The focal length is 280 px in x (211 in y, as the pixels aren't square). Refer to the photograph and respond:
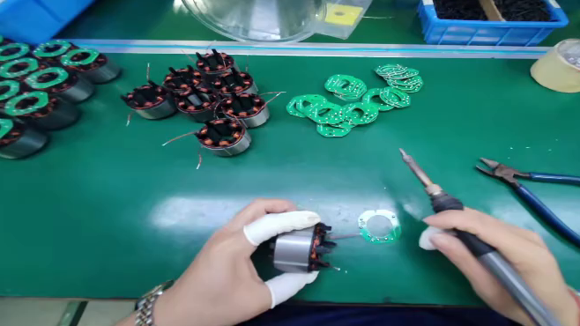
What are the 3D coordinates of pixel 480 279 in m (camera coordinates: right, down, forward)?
(0.129, 0.103, 0.188)

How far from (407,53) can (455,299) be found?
39.9cm

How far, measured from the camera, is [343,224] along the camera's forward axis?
0.946ft

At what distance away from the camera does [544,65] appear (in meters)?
0.305

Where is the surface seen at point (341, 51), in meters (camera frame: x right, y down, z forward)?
(0.078, -0.228, 0.391)

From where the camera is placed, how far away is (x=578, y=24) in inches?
22.43

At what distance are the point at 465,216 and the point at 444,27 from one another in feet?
1.205

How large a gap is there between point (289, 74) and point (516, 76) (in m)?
0.333

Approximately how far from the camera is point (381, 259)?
0.881 ft

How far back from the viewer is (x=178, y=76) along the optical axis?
36.6cm

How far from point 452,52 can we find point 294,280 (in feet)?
1.448

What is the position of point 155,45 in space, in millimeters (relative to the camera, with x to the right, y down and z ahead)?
(-208, -244, 435)

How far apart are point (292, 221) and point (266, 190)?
0.331 feet

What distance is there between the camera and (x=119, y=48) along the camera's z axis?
43.7 cm

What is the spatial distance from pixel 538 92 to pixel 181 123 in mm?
486

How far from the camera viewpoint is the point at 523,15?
323 mm

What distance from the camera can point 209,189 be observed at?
1.121 ft

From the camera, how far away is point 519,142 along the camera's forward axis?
0.959 feet
